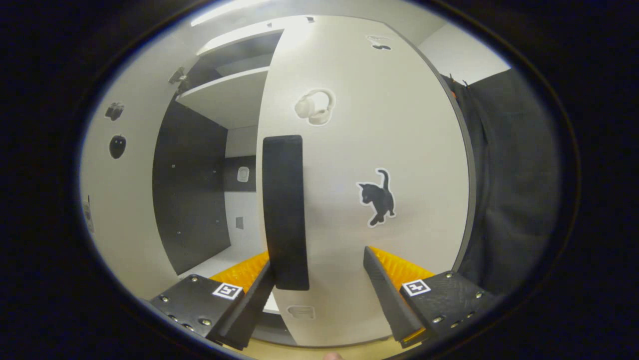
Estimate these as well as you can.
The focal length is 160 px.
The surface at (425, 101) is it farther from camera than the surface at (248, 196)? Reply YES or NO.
NO.
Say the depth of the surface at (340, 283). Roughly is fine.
141 mm.
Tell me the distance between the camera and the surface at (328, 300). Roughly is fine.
141 mm.
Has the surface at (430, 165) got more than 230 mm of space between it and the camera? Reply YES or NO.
NO.
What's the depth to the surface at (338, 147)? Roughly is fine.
143 mm.
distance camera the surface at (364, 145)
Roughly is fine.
142 mm.
